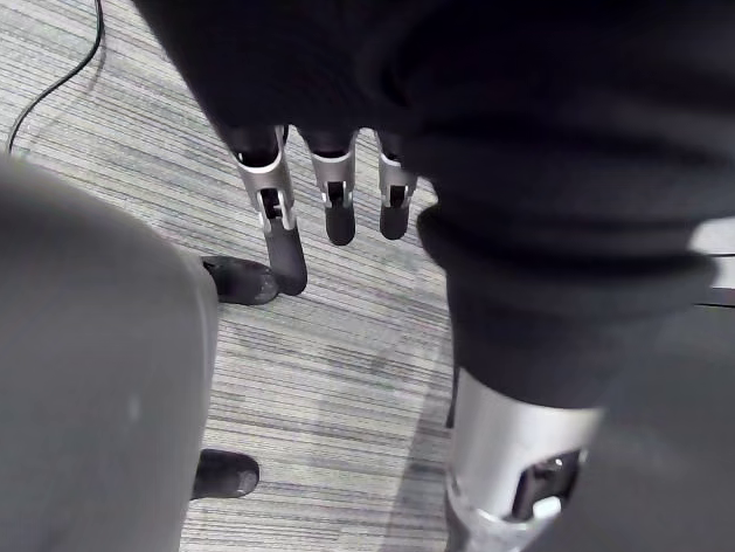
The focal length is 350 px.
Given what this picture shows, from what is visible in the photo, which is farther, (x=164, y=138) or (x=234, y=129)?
(x=164, y=138)

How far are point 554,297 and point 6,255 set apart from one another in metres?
0.169

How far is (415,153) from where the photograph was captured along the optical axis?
2.40 inches

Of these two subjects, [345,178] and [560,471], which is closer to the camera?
[560,471]

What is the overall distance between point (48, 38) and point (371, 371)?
2.099 ft

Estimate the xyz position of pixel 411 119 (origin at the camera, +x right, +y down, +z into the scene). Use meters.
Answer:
(0.007, -0.025, 0.057)

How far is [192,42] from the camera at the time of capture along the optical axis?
6.5 cm

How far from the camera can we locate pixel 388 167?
0.148 m

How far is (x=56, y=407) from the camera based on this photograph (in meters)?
0.131

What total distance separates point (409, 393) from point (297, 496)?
24.8 centimetres

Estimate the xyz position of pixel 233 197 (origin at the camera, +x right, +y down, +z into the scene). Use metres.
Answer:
(-0.196, -0.115, 0.526)

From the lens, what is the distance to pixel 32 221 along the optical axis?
0.466ft

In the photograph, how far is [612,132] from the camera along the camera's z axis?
39 mm

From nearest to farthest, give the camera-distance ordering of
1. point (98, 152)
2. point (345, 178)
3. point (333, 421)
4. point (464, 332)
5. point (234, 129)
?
1. point (464, 332)
2. point (234, 129)
3. point (345, 178)
4. point (98, 152)
5. point (333, 421)

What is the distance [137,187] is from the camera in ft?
1.621

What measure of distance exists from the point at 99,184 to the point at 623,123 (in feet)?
1.950

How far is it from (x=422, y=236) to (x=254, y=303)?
0.479 m

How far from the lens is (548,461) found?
0.066 metres

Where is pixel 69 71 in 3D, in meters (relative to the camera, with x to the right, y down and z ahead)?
(-0.385, -0.264, 0.472)

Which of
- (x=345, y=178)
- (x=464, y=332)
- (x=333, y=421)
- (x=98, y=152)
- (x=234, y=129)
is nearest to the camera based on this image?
(x=464, y=332)

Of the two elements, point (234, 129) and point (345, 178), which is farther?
point (345, 178)

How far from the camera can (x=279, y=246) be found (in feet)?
0.582
